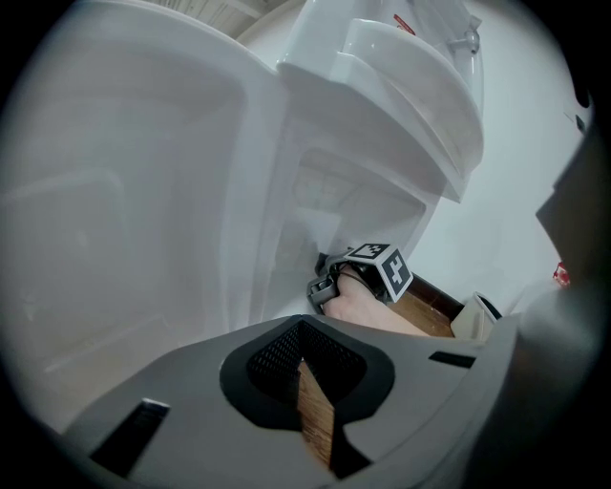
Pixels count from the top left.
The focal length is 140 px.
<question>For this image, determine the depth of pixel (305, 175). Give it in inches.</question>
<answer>About 10.4 inches from the camera.</answer>
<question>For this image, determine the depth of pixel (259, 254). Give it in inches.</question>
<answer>About 4.6 inches from the camera.</answer>
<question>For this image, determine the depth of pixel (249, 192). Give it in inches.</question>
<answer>About 3.3 inches from the camera.</answer>
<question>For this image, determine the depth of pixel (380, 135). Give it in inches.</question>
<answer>About 3.7 inches from the camera.</answer>
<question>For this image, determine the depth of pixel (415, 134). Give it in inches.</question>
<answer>About 2.9 inches from the camera.</answer>
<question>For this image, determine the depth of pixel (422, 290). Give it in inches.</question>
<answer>About 22.5 inches from the camera.</answer>
